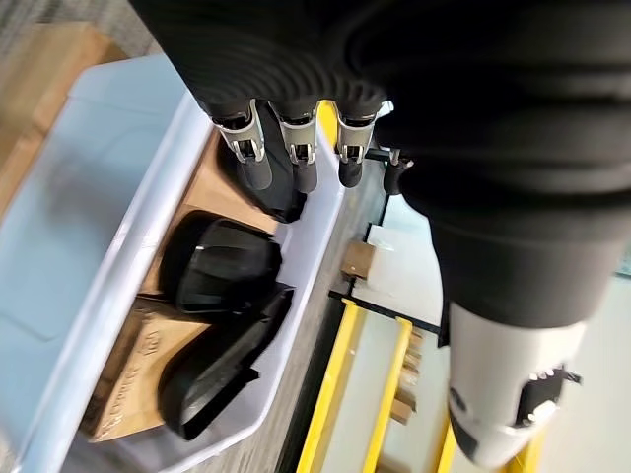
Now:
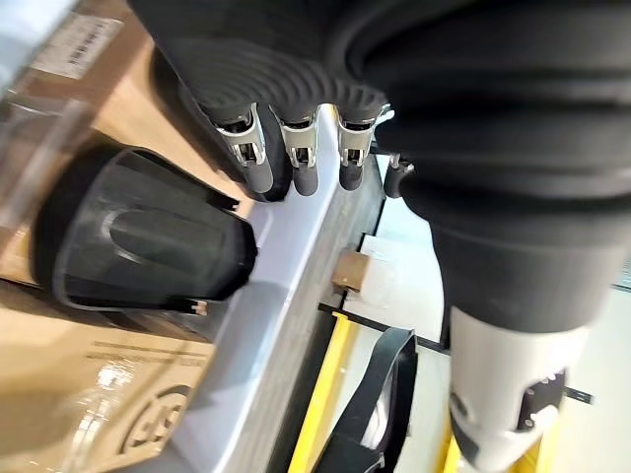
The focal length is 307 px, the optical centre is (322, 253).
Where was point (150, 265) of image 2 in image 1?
[217, 283]
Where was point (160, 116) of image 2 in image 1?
[224, 182]
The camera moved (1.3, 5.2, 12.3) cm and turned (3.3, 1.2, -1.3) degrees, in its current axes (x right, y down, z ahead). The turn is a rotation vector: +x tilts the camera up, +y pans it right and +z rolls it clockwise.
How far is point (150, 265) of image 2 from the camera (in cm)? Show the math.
In image 1: (217, 283)
Lens distortion: small
Corrected for the turn = (217, 283) rotated by (-3.3, -1.2, 1.3) degrees = (208, 299)
Disparity in x = 208 - 150 = 58 px
Pixels from centre = 208 - 322 = -114 px
Depth = (focal length · move right - pixels from centre · move ahead) / disparity = (307 · 1.3 - (-114) · 12.3) / 58 = (399.1 - (-1402.2)) / 58 = 1801.3 / 58 = 31.1 cm
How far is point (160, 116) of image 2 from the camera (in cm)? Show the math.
In image 1: (224, 182)
Lens distortion: small
Corrected for the turn = (224, 182) rotated by (-3.3, -1.2, 1.3) degrees = (220, 198)
Disparity in y = 198 - 116 = 82 px
Pixels from centre = 198 - 253 = -55 px
Depth = (focal length · move down - pixels from centre · move ahead) / disparity = (307 · 5.2 - (-55) · 12.3) / 82 = (1596.4 - (-676.5)) / 82 = 2272.9 / 82 = 27.7 cm
